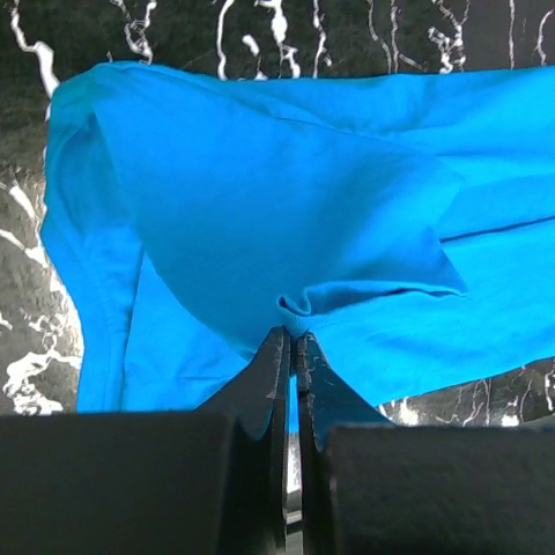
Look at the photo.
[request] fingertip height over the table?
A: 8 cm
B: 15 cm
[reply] B: 15 cm
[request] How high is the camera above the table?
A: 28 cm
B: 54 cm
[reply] A: 28 cm
